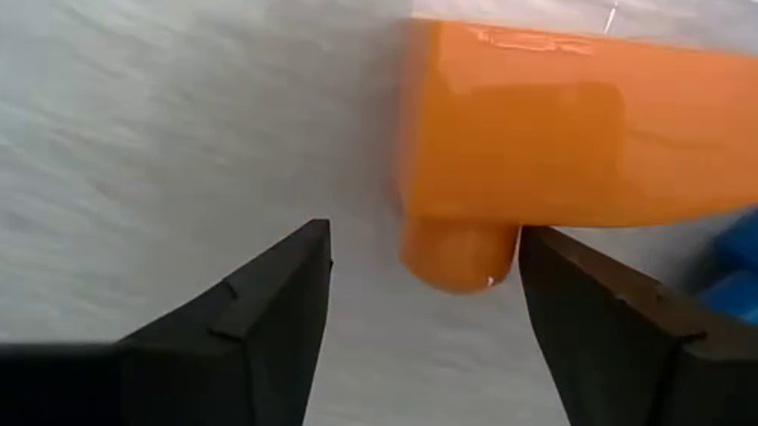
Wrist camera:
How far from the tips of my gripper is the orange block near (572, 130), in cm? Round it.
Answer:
4 cm.
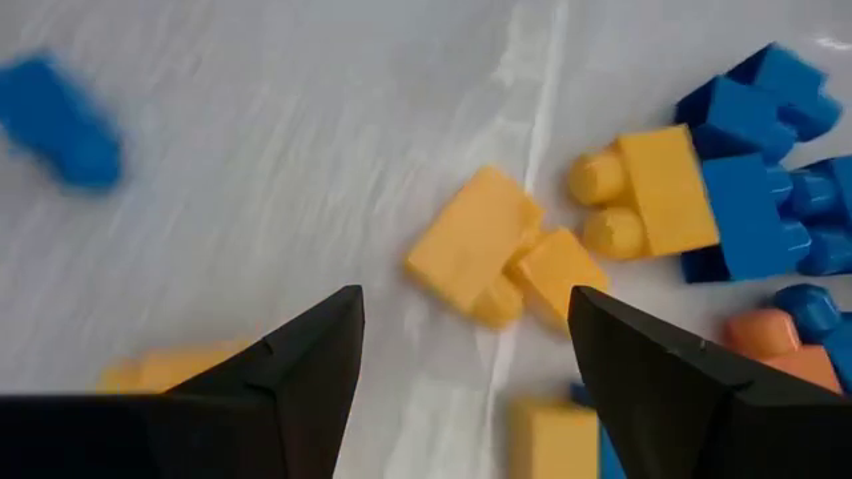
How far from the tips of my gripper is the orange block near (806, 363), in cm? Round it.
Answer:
21 cm.
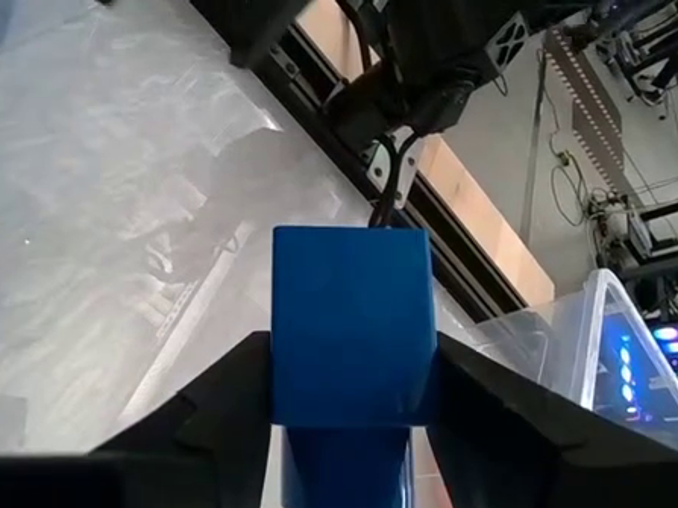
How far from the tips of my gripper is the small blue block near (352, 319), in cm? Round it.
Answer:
2 cm.
